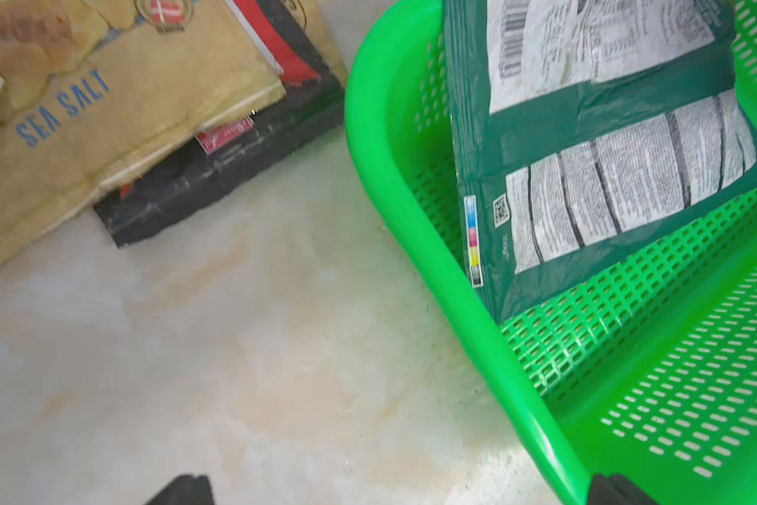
vertical offset of the black bag seen at 182,190 from the tool axis in the gripper's frame? 1.4 centimetres up
camera to the black bag seen at 182,190 distance pls 22.9 centimetres
Based on this wrist cam shot, is the black bag seen at 182,190 left of where the TCP is now? Yep
